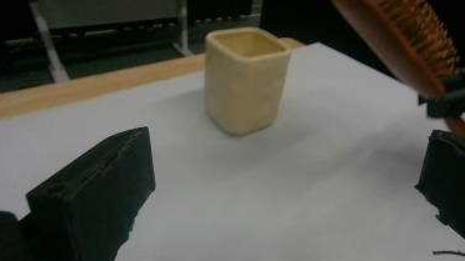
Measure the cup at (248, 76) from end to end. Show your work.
True size ≈ 13.7 cm
Edge pixels: (248, 28), (248, 132)
Size in pixels = 132 - 28 = 104 px
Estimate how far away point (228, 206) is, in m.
0.27
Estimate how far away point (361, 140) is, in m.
0.39
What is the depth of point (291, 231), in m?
0.26
